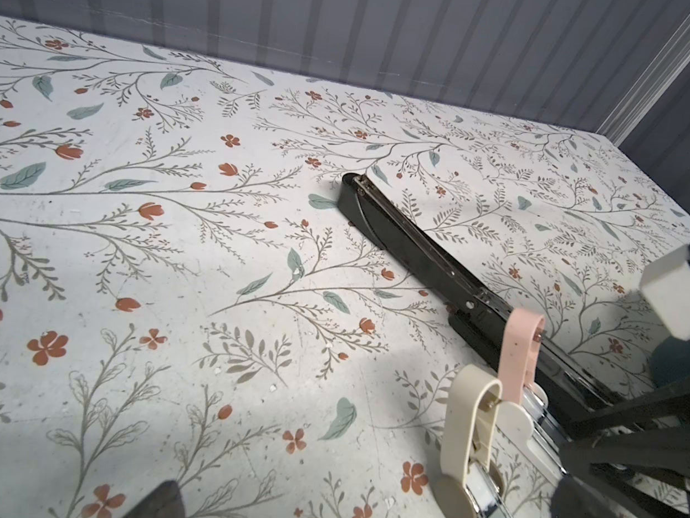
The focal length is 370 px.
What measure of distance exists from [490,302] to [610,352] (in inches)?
5.69

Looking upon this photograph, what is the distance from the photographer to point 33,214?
0.240 m

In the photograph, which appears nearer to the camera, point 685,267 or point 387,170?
point 685,267

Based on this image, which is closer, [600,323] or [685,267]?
[685,267]

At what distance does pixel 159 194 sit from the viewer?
28.0cm

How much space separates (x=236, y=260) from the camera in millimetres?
262

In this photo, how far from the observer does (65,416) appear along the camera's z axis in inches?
6.85

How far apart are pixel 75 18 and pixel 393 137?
0.353m

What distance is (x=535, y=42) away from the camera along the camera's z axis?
1.931 feet

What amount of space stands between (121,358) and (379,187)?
10.10 inches

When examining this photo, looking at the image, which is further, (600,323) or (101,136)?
(600,323)

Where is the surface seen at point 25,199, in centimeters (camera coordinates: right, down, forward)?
(-19.6, -3.3, 24.5)

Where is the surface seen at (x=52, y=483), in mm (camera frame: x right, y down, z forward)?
(-121, 88, 157)

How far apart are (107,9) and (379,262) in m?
0.389

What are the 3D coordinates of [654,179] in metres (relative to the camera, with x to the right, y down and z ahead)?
(0.602, -0.143, 0.699)

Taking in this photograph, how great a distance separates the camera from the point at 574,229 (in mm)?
437

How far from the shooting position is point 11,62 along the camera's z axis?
1.071ft

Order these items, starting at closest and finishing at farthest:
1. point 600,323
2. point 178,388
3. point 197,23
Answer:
point 178,388
point 600,323
point 197,23

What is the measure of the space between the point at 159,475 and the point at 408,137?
40.3cm

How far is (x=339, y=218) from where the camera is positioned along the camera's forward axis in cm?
32.1

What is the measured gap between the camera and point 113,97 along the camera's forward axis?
0.338 meters

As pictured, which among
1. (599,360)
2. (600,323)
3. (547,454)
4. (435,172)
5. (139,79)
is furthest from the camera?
(435,172)

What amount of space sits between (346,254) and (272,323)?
85 mm
